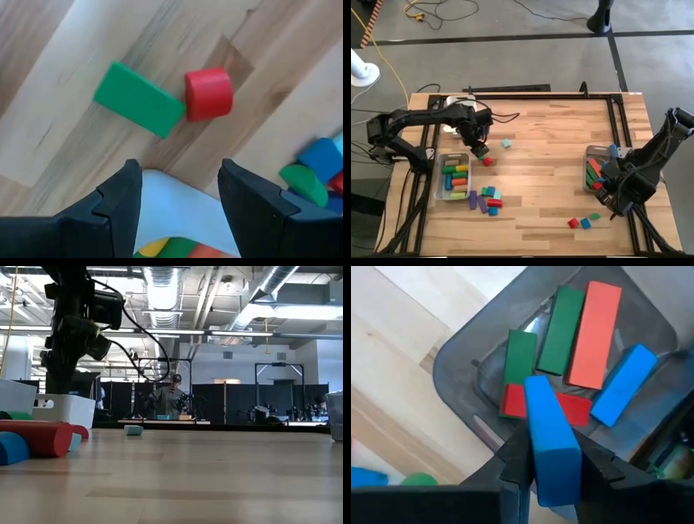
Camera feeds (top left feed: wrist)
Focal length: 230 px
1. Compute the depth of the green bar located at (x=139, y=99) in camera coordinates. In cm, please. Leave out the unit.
15.7
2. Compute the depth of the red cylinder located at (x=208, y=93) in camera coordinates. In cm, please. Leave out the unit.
16.3
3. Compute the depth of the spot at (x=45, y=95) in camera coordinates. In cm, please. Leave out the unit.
15.2
